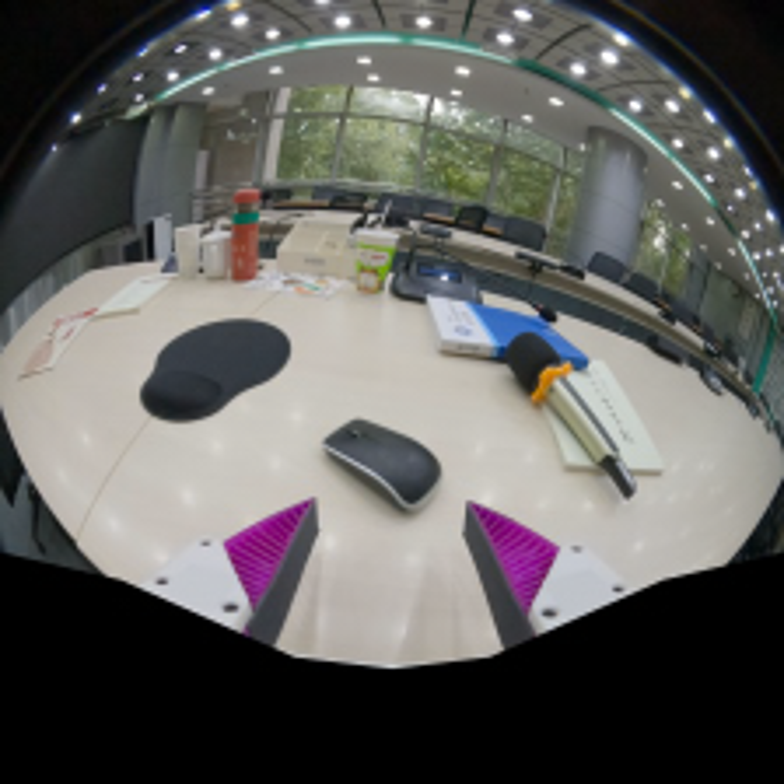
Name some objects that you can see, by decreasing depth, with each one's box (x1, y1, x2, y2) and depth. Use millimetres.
- black office chair: [312, 186, 340, 203], 3677 mm
- black office chair: [588, 252, 626, 284], 2702 mm
- black office chair: [500, 217, 546, 252], 2657 mm
- black office chair: [455, 206, 486, 231], 2554 mm
- black office chair: [329, 192, 368, 210], 2437 mm
- white paper cup: [203, 231, 231, 280], 566 mm
- white paper cup: [175, 224, 200, 280], 556 mm
- red bottle: [231, 189, 262, 280], 529 mm
- blue and white box: [427, 294, 588, 371], 500 mm
- black microphone: [508, 332, 637, 497], 378 mm
- black mouse pad: [140, 318, 290, 424], 341 mm
- black computer mouse: [322, 420, 441, 511], 245 mm

